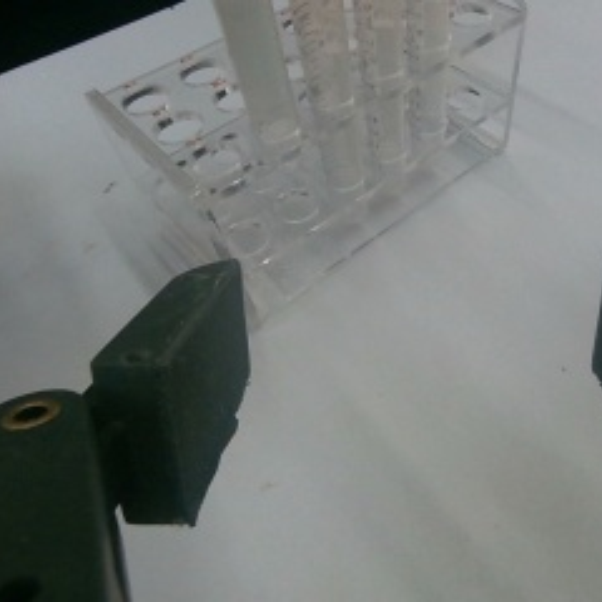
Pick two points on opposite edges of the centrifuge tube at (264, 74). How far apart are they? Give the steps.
Actual size ~ 1.5 cm
Edges: (240, 82), (285, 68)
Size in pixels = sqrt((285 - 240)**2 + (82 - 68)**2) = 47 px
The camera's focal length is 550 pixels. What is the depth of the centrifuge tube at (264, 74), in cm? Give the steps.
Depth = focal length * actual size / size in pixels = 550 * 1.5 / 47 = 17.6 cm
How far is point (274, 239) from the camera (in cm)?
20.0
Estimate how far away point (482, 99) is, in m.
0.245
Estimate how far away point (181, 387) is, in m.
0.073
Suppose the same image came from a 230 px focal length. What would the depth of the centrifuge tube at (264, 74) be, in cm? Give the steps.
Depth = focal length * actual size / size in pixels = 230 * 1.5 / 47 = 7.3 cm
